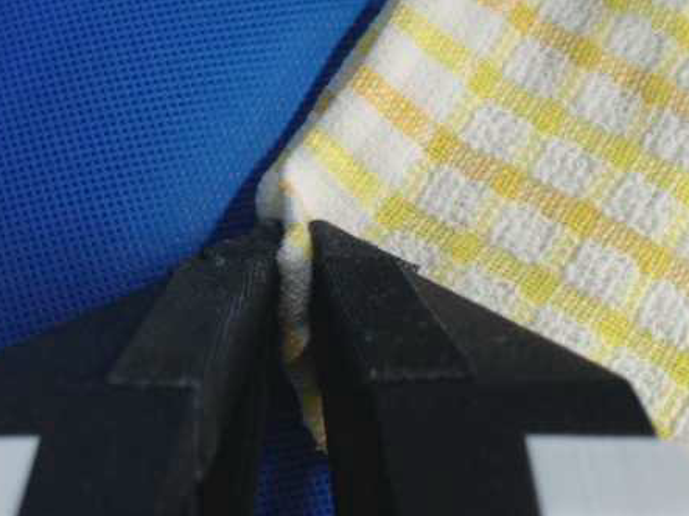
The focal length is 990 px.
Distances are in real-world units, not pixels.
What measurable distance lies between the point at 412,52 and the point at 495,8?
0.019 m

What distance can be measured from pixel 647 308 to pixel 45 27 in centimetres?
11.3

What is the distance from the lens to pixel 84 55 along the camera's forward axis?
0.162m

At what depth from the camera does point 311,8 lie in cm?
17.0

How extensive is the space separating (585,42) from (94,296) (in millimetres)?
100

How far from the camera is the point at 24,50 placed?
0.162m

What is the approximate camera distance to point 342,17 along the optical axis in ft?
0.573

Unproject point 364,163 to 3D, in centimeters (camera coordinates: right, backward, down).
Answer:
(0.4, -17.3, -1.6)

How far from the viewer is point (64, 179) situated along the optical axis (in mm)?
157

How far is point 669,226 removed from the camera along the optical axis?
176 mm

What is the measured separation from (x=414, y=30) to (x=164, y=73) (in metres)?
0.046

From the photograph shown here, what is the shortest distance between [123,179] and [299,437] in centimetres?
5.2

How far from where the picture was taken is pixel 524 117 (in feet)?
0.590

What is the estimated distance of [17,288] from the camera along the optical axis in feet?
0.502

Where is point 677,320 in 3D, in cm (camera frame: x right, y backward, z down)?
(5.7, -17.3, 1.1)

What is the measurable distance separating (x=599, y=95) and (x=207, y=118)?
72 millimetres

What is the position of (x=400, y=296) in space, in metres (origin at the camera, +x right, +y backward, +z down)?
(0.006, -0.108, 0.004)

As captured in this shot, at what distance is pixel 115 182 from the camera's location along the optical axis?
0.518 ft
